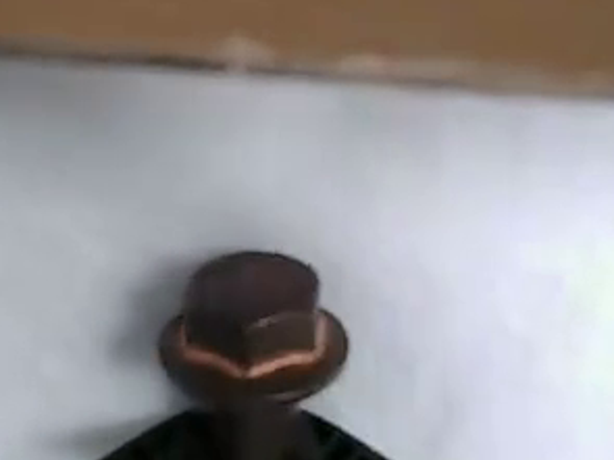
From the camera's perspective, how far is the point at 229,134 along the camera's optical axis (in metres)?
0.112

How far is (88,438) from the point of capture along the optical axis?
0.126 meters

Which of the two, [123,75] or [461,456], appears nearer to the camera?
[123,75]

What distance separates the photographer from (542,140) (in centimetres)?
11.4

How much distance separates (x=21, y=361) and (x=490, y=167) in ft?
0.211

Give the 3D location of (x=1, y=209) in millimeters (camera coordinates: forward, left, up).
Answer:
(114, 37, 3)

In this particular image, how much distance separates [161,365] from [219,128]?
0.097 feet

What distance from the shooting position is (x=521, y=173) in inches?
4.55

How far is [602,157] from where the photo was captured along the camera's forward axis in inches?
4.54

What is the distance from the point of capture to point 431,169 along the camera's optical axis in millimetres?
115

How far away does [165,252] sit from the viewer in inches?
4.62

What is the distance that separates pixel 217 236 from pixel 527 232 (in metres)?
0.039

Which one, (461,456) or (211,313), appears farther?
(461,456)

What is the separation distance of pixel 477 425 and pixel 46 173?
0.066m

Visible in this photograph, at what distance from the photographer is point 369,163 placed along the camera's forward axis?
114 millimetres

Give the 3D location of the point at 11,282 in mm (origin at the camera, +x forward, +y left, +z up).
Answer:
(117, 37, -6)

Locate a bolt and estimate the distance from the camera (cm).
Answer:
[252,344], 10.7 cm
